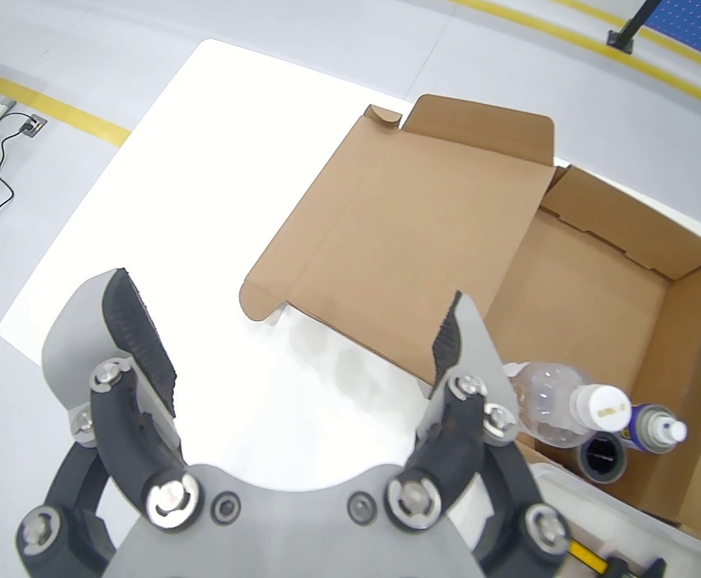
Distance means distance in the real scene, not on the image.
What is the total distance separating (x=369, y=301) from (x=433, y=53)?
174.5 cm

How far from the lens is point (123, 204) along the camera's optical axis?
43.7 centimetres

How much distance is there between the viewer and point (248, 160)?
46.4 cm

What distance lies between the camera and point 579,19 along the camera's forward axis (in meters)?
1.71

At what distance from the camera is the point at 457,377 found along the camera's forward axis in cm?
9.0

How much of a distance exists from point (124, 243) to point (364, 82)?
1.50 metres

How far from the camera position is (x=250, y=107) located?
0.49 metres

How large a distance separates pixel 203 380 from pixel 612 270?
0.55m

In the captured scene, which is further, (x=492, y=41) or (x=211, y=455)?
(x=492, y=41)

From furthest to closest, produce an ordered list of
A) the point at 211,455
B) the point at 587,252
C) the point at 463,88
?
the point at 463,88, the point at 587,252, the point at 211,455

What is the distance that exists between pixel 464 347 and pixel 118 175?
1.845 feet

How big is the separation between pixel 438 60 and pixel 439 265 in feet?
5.45

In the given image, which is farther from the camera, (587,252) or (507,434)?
(587,252)

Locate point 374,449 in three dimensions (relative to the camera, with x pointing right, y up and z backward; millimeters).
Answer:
(28, -187, -380)

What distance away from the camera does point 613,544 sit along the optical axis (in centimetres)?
36.7

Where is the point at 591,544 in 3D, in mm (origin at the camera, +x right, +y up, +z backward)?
(270, -284, -367)

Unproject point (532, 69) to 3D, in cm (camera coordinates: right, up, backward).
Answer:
(88.6, 106.3, -159.4)

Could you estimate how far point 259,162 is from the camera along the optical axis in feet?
1.52

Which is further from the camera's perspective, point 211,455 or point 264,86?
point 264,86

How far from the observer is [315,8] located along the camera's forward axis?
5.403 feet

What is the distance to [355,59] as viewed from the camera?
1.56 metres

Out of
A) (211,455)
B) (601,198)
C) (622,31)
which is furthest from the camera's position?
(622,31)

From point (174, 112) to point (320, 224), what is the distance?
12.82 inches
